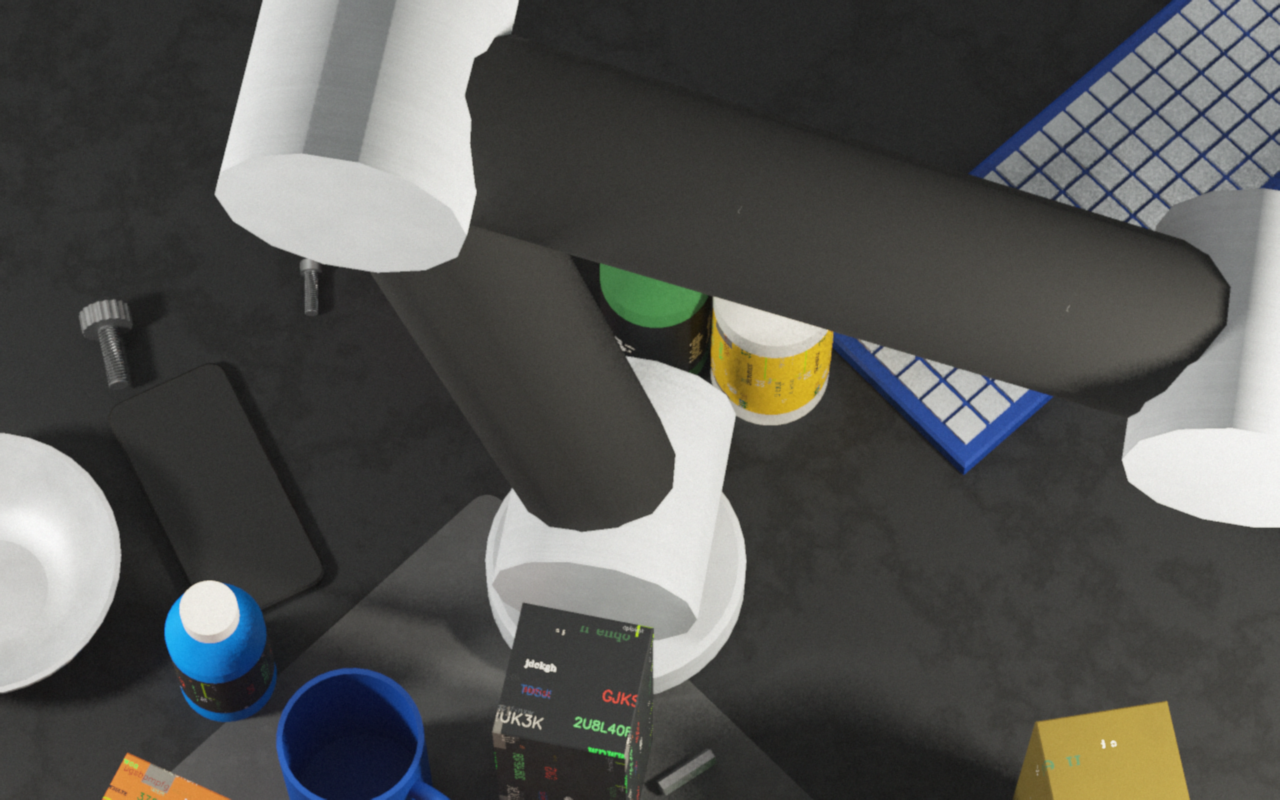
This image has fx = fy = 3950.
Question: How much is the distance from the spot at column 305, row 299 to the box seen at column 575, row 708?
Answer: Looks like 39cm.

Question: How much is the distance from the spot at column 19, row 67 to the spot at column 243, row 639?
Answer: Looks like 43cm.

Question: How much is the distance from the bolt seen at column 311, row 284 to the spot at column 1117, row 105?
Answer: Looks like 48cm.

Question: How much is the distance from the spot at column 514, row 779 to the spot at column 423, row 211?
Answer: Looks like 47cm.

Question: Please verify whether the lens is less than 300cm from the spot at column 305, row 299.
Answer: Yes.

Question: How far is the box seen at column 575, row 708 from where the picture was taken?
Answer: Estimated at 197cm.

